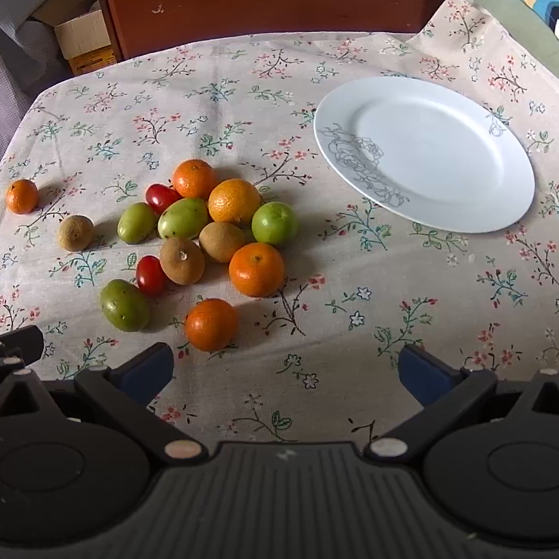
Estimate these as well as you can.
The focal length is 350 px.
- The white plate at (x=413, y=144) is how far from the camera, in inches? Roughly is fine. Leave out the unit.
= 11
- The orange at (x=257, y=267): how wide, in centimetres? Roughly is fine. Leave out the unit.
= 3
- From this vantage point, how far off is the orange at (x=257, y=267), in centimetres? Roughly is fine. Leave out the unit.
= 20
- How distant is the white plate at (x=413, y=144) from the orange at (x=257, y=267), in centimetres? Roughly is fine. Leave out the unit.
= 18
